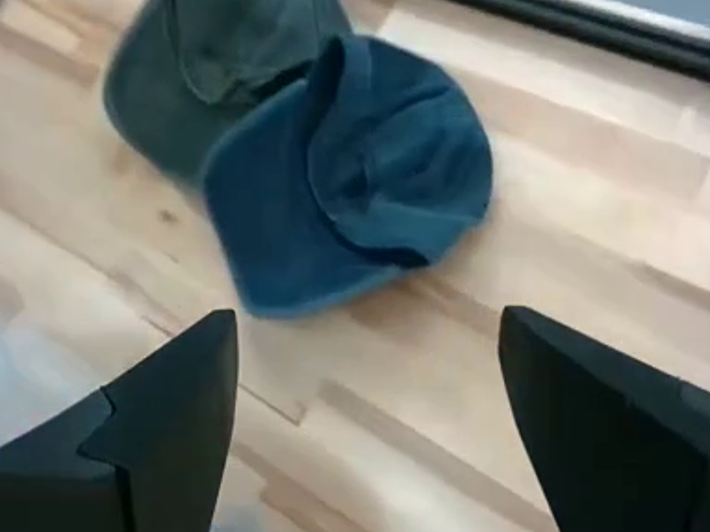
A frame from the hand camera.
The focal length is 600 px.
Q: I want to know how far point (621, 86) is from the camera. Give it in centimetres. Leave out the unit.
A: 45.6
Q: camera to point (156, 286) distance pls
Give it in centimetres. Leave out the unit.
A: 51.2
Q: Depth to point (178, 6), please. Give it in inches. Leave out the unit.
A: 19.0
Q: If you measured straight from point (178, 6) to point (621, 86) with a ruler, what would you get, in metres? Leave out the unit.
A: 0.357
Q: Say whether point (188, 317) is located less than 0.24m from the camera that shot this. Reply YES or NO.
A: NO.
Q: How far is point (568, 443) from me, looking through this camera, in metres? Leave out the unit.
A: 0.086
